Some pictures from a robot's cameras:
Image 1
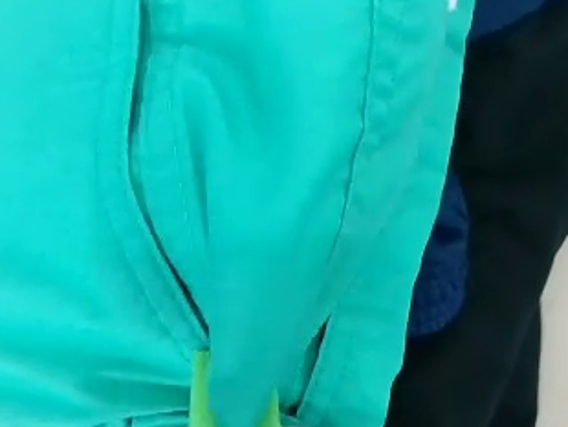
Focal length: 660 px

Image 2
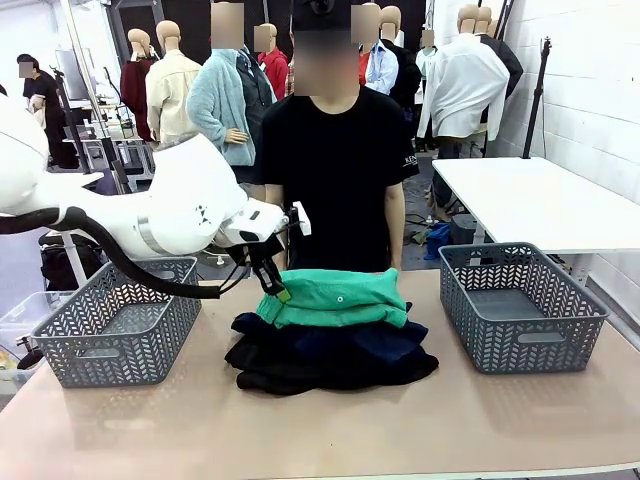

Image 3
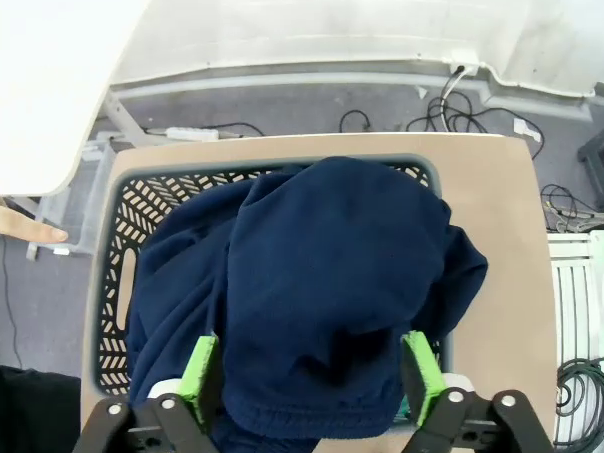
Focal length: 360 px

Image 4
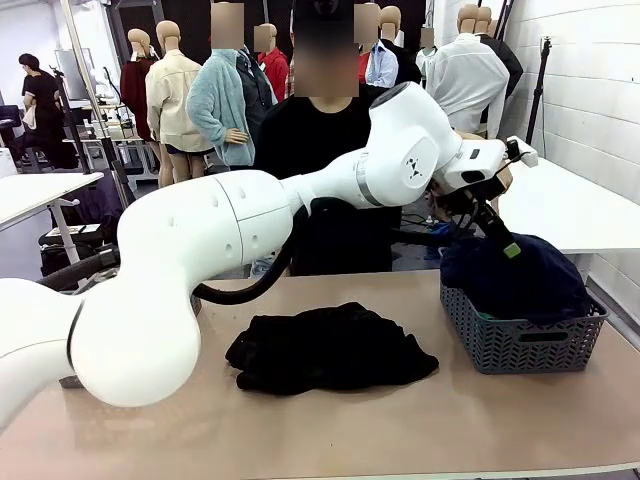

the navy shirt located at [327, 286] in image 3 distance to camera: 0.156 meters
